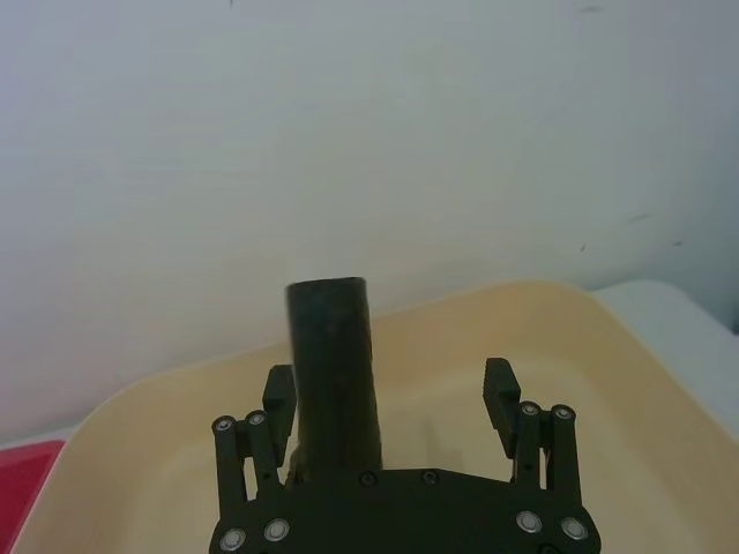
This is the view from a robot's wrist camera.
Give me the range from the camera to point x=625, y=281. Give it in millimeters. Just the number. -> 444
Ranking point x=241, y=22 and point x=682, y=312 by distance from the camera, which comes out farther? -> point x=682, y=312
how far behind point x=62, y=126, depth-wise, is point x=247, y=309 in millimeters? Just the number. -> 107
